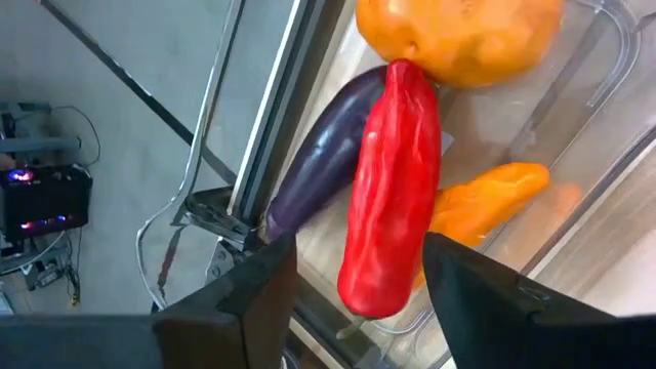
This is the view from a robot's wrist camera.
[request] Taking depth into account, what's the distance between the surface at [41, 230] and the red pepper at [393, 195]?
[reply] ~121.1 inches
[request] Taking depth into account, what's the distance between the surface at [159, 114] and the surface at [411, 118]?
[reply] ~76.4 inches
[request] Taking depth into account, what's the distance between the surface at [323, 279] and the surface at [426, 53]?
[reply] ~7.3 inches
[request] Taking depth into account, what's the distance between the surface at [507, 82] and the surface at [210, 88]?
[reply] ~60.9 inches
